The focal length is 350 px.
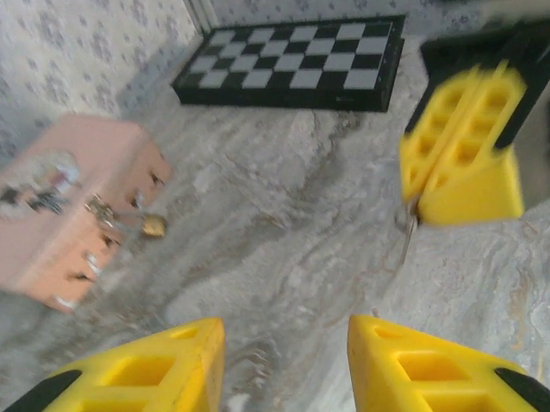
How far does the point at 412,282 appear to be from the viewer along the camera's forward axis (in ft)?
1.112

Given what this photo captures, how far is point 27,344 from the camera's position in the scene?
0.409 m

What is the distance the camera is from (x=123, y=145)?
1.453 ft

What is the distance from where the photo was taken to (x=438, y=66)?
0.178m

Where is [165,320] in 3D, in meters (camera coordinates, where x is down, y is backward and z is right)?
(0.125, -0.383, -0.120)

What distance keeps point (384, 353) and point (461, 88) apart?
12.7 centimetres

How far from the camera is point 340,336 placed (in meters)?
0.328

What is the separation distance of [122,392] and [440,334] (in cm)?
31.3

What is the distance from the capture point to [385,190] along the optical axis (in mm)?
409

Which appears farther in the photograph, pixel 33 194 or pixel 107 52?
pixel 107 52

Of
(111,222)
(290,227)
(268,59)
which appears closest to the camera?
(290,227)

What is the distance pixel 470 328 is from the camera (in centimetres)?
30.4

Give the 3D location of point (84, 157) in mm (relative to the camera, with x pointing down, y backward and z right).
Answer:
(-62, -449, -245)

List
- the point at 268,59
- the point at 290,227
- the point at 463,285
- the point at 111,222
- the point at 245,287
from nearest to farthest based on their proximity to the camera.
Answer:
the point at 463,285 → the point at 245,287 → the point at 290,227 → the point at 111,222 → the point at 268,59

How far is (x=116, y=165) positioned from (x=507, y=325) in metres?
0.446

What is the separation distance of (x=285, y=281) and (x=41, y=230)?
27.9cm

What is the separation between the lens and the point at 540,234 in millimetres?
334

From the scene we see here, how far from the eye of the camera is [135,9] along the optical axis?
2.147ft

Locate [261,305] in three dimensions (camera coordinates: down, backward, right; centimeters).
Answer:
(10.4, -36.5, -1.4)

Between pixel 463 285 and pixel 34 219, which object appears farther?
pixel 34 219

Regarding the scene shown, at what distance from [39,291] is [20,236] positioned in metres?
0.068

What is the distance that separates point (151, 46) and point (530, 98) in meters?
0.728

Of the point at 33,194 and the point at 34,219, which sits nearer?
the point at 34,219
